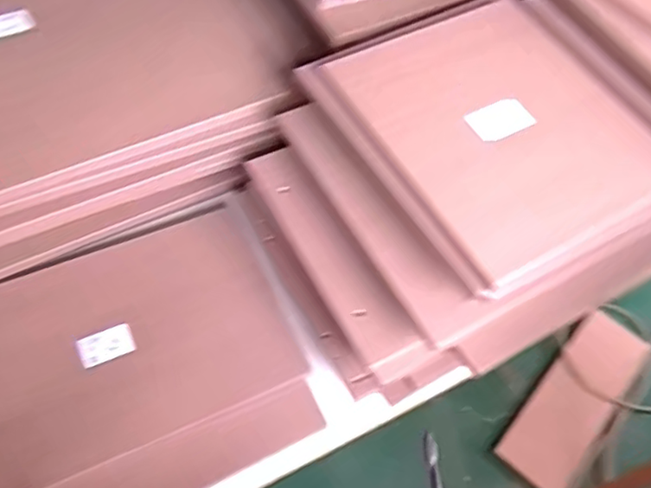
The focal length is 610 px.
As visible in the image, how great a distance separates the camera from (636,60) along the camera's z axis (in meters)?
0.785

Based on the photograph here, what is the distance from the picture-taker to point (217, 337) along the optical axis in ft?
2.711

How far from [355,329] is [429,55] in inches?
14.08

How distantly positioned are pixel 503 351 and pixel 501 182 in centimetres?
21.9

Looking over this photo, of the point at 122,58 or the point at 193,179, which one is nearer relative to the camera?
the point at 193,179

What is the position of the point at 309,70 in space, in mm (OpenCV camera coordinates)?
(-20, -213, 747)

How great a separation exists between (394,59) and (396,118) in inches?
4.09

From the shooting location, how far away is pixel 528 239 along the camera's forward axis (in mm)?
630

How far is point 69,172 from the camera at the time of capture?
2.474 ft

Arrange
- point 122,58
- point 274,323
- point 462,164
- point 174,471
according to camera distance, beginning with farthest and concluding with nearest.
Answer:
point 122,58 > point 274,323 > point 174,471 > point 462,164

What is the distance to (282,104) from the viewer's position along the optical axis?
822 millimetres

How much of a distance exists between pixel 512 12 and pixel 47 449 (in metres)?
0.832

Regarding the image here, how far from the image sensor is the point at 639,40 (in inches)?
31.24

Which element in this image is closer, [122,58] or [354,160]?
[354,160]

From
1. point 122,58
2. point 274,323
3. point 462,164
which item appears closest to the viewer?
point 462,164

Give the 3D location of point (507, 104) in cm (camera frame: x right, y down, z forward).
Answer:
(21.5, -16.5, 71.7)

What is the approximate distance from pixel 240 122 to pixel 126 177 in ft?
0.548

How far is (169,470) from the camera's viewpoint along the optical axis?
74.8cm

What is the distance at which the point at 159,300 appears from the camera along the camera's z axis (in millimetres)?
835

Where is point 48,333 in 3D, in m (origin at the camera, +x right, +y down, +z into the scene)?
(-0.381, 0.123, 0.838)

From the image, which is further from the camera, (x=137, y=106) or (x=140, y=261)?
(x=137, y=106)

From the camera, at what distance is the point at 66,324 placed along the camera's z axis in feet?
2.758

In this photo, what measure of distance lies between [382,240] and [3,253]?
1.672 ft
